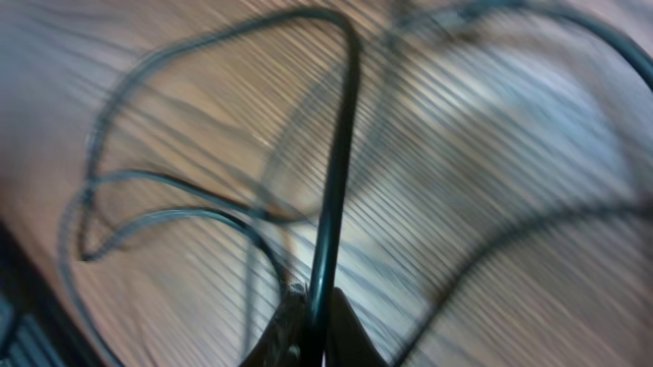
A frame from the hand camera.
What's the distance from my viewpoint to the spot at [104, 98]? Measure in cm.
21 cm.
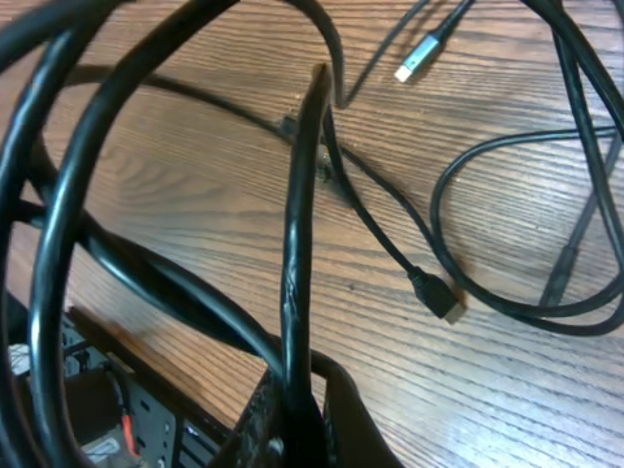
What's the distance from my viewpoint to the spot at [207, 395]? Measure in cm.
38 cm.
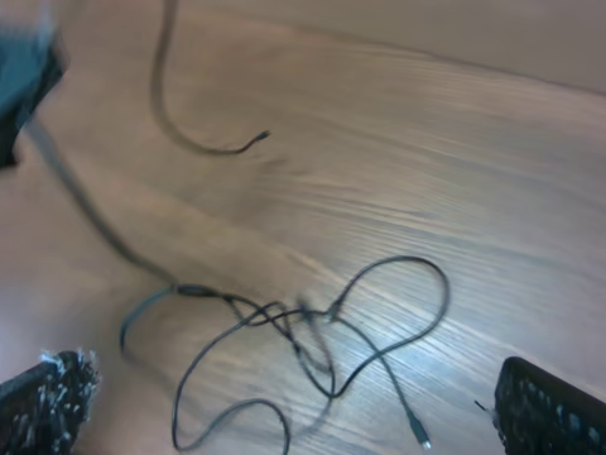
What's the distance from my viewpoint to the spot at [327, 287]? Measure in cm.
55 cm.
